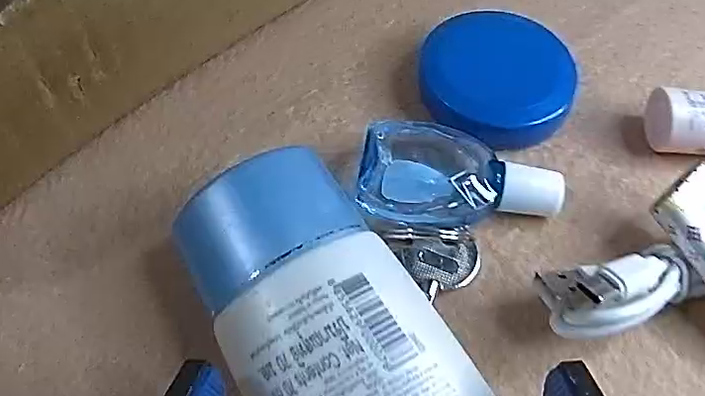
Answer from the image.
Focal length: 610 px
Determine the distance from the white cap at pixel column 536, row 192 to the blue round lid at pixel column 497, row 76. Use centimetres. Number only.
4.0
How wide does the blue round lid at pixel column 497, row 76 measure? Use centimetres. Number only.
4.9
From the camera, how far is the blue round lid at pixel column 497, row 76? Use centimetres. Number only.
17.8
